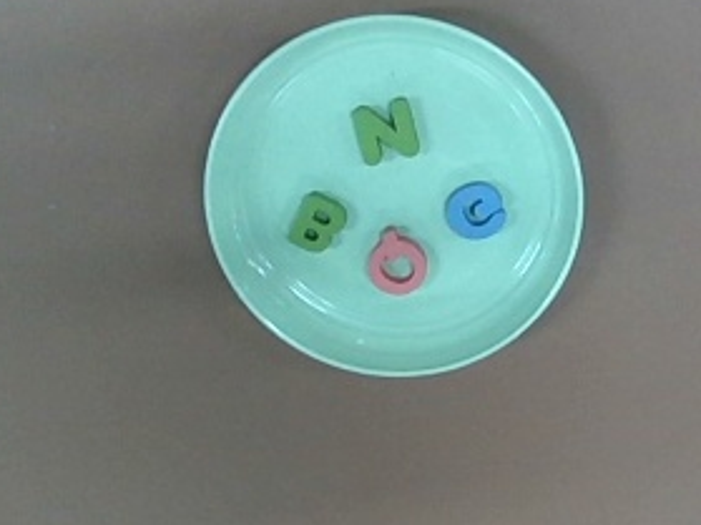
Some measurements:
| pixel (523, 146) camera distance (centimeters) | 51.3 |
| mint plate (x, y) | (267, 287) |
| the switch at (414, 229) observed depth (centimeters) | No switch visible |
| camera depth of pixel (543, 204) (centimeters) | 52.0 |
